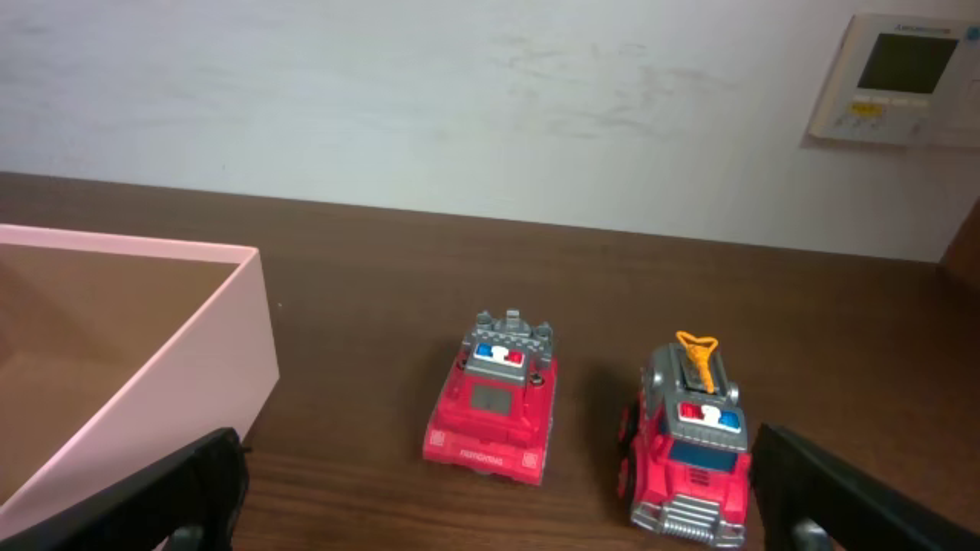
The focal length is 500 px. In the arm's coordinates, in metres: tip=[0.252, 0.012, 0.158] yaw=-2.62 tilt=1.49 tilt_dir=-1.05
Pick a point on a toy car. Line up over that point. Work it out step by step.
Toy car: pixel (487, 430)
Spot straight below the gripper: below the image
Error right in the image ≈ 0.011 m
Error up in the image ≈ 0.129 m
Image right, in the arm's axes = (cos(yaw), sin(yaw)) = (cos(-2.62), sin(-2.62)) = (-0.867, -0.498)
Image up, in the arm's axes = (-sin(yaw), cos(yaw)) = (0.498, -0.867)
Move = error right · image right + error up · image up = 0.011 · (-0.867, -0.498) + 0.129 · (0.498, -0.867) = (0.055, -0.117) m
Target = tip + move = (0.252, 0.012) + (0.055, -0.117) = (0.307, -0.105) m
Length of the move = √(0.055² + (-0.117)²) = 0.129 m
Lined up already (within 0.02 m)? 0.129 ≥ 0.02, so no
